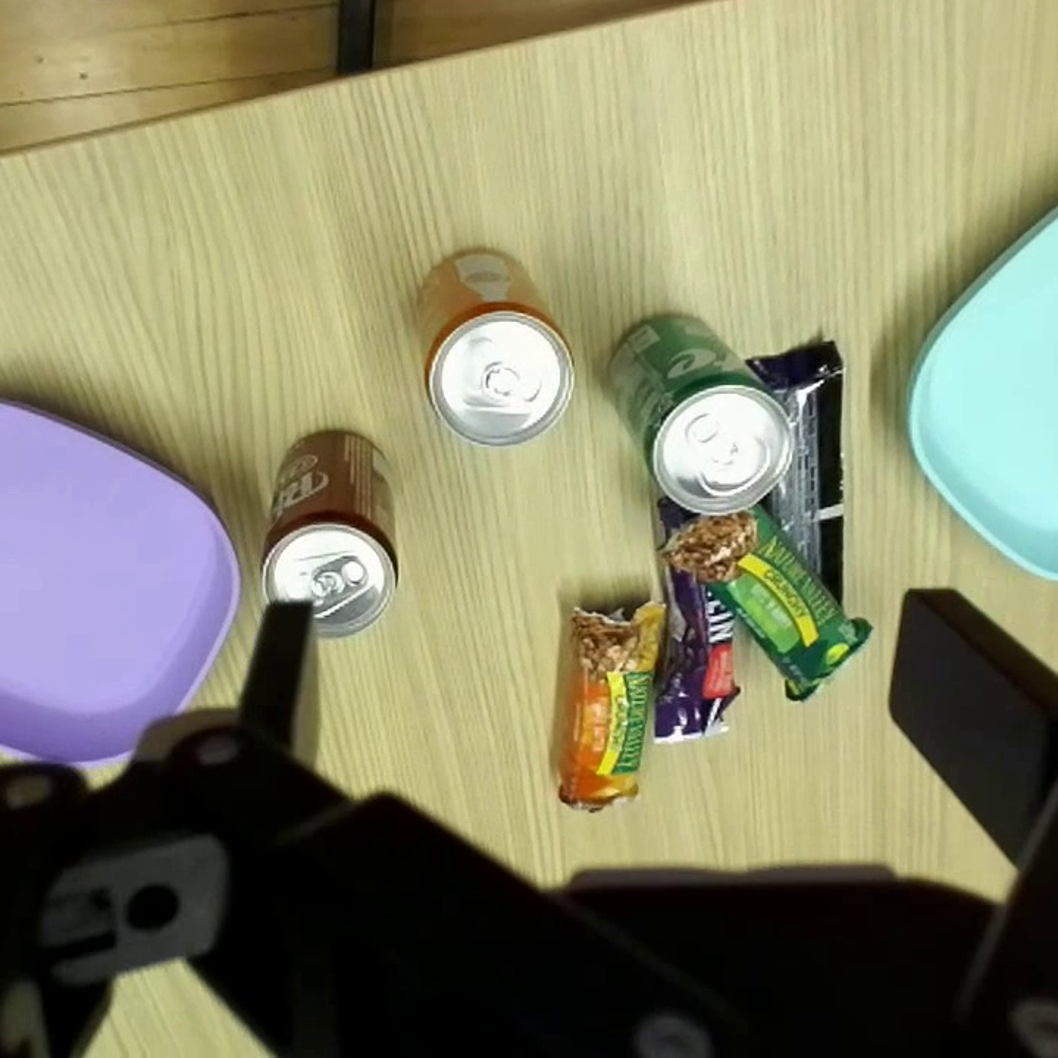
The green Sprite can at (706,416) is smaller than the purple plastic plate at (33,567) in real life: false or true?
True
To slide the green Sprite can at (706,416) away from the orange can at (495,343), which way do I push it, left or right, from the camera's view?
Right
Suppose the image were accidentally flipped horizontally. Would the orange can at (495,343) then show up to the right or left of the green Sprite can at (706,416)?
Right
If you were aiming the camera, would you swing it left or right to put the purple plastic plate at (33,567) dead centre?
Left
Placing ten identical items end to end, which would make the shorter row: ten of the green Sprite can at (706,416) or the purple plastic plate at (33,567)?
The green Sprite can
